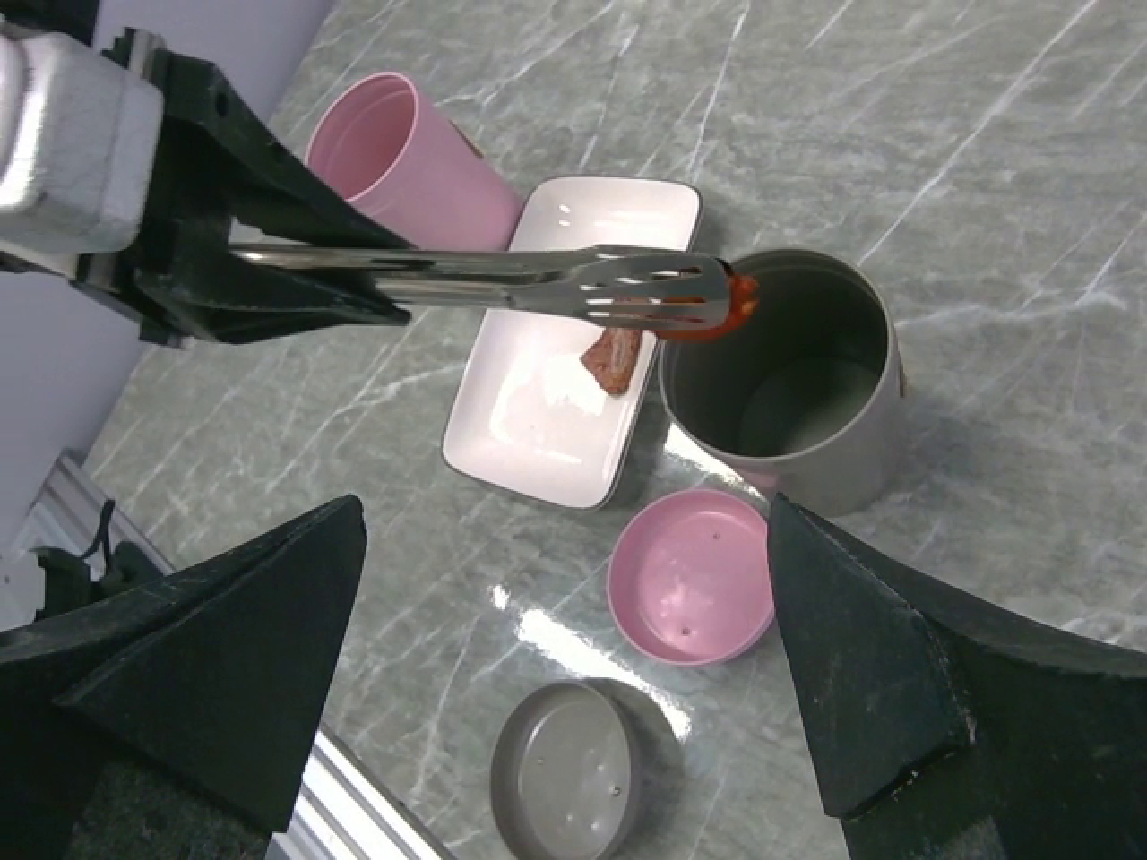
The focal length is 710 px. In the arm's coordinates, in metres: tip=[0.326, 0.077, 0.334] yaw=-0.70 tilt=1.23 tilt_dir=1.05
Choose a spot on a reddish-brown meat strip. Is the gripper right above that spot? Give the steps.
Reddish-brown meat strip: pixel (612, 359)
Going straight down, the gripper lands at: (819, 607)
Gap right in the picture ≈ -0.126 m
Gap up in the picture ≈ 0.176 m
Picture right, in the arm's axes = (cos(yaw), sin(yaw)) = (cos(-0.70), sin(-0.70)) = (0.765, -0.644)
Picture up, in the arm's axes = (-sin(yaw), cos(yaw)) = (0.644, 0.765)
Move = gap right × picture right + gap up × picture up = -0.126 × (0.765, -0.644) + 0.176 × (0.644, 0.765) = (0.017, 0.216) m
Target = tip + move = (0.326, 0.077) + (0.017, 0.216) = (0.343, 0.293) m
Distance to move = √(0.017² + 0.216²) = 0.217 m
Lined up (within 0.02 m)? 0.217 ≥ 0.02, so no
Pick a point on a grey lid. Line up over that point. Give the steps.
Grey lid: pixel (563, 771)
Going straight down, the gripper lands at: (819, 607)
Gap right in the picture ≈ -0.172 m
Gap up in the picture ≈ -0.102 m
Picture right, in the arm's axes = (cos(yaw), sin(yaw)) = (cos(-0.70), sin(-0.70)) = (0.765, -0.644)
Picture up, in the arm's axes = (-sin(yaw), cos(yaw)) = (0.644, 0.765)
Move = gap right × picture right + gap up × picture up = -0.172 × (0.765, -0.644) + (-0.102) × (0.644, 0.765) = (-0.197, 0.033) m
Target = tip + move = (0.326, 0.077) + (-0.197, 0.033) = (0.129, 0.110) m
Distance to move = √((-0.197)² + 0.033²) = 0.200 m
Lined up before moving (within 0.02 m)? 0.200 ≥ 0.02, so no
